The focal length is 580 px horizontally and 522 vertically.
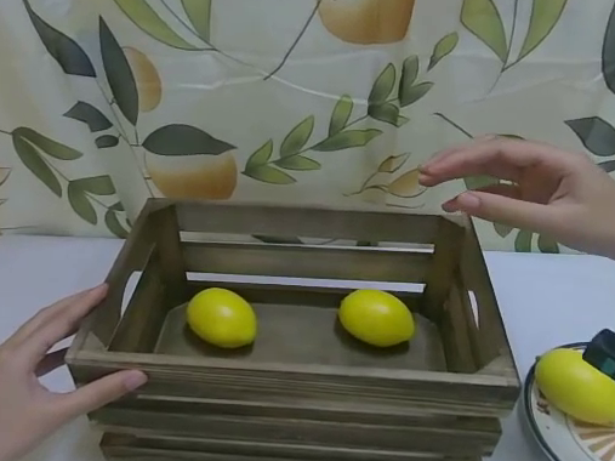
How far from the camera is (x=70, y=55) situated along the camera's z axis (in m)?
0.576

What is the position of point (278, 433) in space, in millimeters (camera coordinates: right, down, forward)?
(-21, 165, 446)

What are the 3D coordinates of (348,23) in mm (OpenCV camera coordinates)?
(38, -216, 528)

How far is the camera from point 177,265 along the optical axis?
0.590 m

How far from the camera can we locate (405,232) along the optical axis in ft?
1.843

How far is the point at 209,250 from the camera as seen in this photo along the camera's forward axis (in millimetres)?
595

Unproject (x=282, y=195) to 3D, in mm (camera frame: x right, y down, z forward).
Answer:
(-29, -46, 669)

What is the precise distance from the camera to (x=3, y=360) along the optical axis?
0.375m

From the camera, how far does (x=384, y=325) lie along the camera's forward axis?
56.6 centimetres

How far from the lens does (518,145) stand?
34.6 centimetres

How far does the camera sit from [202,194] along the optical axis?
674 mm

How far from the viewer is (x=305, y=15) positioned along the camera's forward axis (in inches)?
20.33

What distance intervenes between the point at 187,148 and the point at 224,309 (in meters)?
0.199
